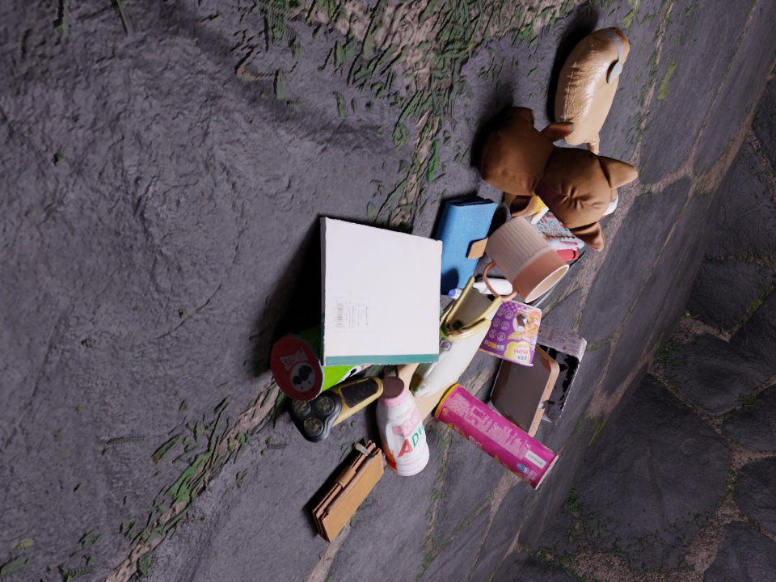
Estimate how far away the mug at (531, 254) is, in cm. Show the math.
Opposite edges: (498, 227), (550, 288)
Actual size ≈ 12.0 cm
Apparent size = sqrt((550 - 498)^2 + (288 - 227)^2) = 80 px
Focal length ≈ 740 px
Depth = focal length * actual size / apparent size = 740 * 12.0 / 80 = 111.0 cm
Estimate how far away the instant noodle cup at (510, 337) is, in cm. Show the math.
Opposite edges: (523, 303), (505, 360)
Actual size ≈ 10.1 cm
Apparent size = sqrt((523 - 505)^2 + (360 - 303)^2) = 60 px
Depth = focal length * actual size / apparent size = 740 * 10.1 / 60 = 124.6 cm
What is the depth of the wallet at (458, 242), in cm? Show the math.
Opposite edges: (473, 194), (442, 294)
Actual size ≈ 14.2 cm
Apparent size = sqrt((473 - 442)^2 + (294 - 194)^2) = 105 px
Depth = focal length * actual size / apparent size = 740 * 14.2 / 105 = 100.1 cm
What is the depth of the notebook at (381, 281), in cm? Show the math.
Opposite edges: (378, 227), (378, 364)
Actual size ≈ 15.1 cm
Apparent size = 364 - 227 = 137 px
Depth = focal length * actual size / apparent size = 740 * 15.1 / 137 = 81.6 cm
